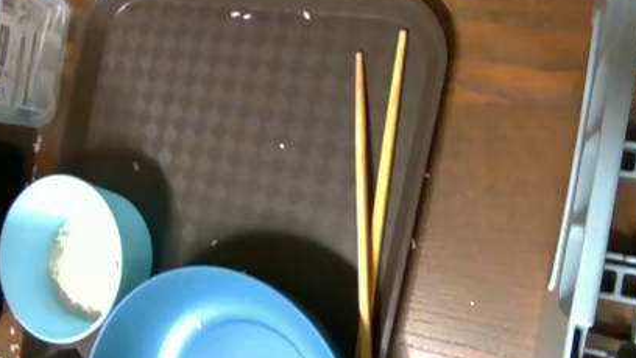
Which has the larger depth value, the brown tray at pixel (217, 83) or the spot at (393, 330)?
brown tray at pixel (217, 83)

Along the viewing direction, how far away is the spot at (538, 16) in centimetres? Leave out the unit.
30.1

Give the range difference of the spot at (337, 350) relative to the spot at (560, 335). [centimetres] Leave out the unit.
9.6

Am I right that the spot at (359, 299) is closer to the camera than the light-blue cup at pixel (22, 263), or not? Reply YES or NO.
YES

Quick one: depth of the spot at (276, 3) in centimetres? Leave out the unit.
37.0

depth from camera for the spot at (220, 290)
[centimetres] Leave out the unit.
35.0

